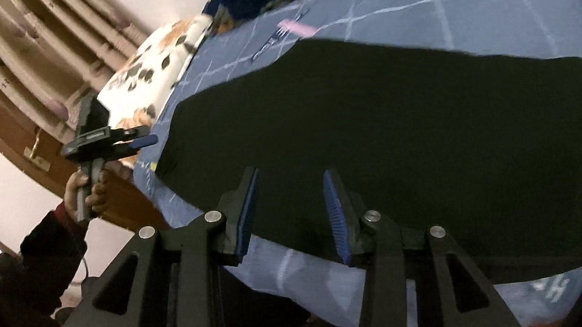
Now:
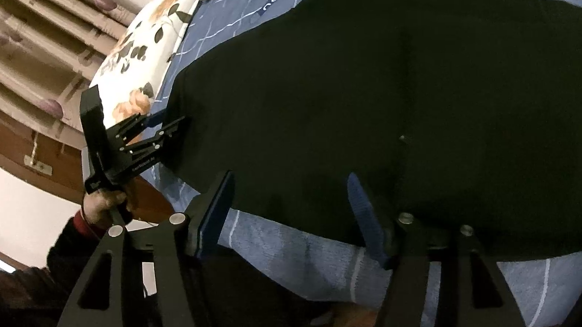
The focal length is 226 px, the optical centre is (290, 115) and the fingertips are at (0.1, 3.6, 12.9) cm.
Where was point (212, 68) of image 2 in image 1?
[208, 103]
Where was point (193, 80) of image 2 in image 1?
[191, 111]
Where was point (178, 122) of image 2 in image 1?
[174, 144]
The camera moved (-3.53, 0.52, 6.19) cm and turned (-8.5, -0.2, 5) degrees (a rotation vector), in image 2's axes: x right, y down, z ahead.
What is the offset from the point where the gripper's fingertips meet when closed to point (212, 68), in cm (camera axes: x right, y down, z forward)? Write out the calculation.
Same point in image 1: (208, 103)
Lens distortion: small
With the camera's turn undone = (208, 103) rotated by (8.5, 0.2, -5) degrees = (205, 76)
Disparity in y = 76 - 68 = 8 px, too small to triangulate
Depth: about 27.3 cm
Right of the camera: about -10.0 cm
Down from the camera: about -6.0 cm
From the fingertips = (right, down, depth) - fingertips = (-10.0, -6.0, 27.3) - (0.1, 3.6, 12.9) = (-10.1, -9.6, 14.4) cm
Is that point where the fingertips would close? no
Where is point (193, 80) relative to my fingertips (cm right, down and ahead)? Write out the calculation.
Same point in image 1: (191, 111)
Lens distortion: small
With the camera's turn undone = (191, 111) rotated by (8.5, 0.2, -5) degrees = (189, 86)
Disparity in y = 86 - 80 = 6 px, too small to triangulate
Depth: about 29.7 cm
Right of the camera: about -13.6 cm
Down from the camera: about -5.0 cm
From the fingertips = (right, down, depth) - fingertips = (-13.6, -5.0, 29.7) - (0.1, 3.6, 12.9) = (-13.7, -8.6, 16.8) cm
Is that point where the fingertips would close? no
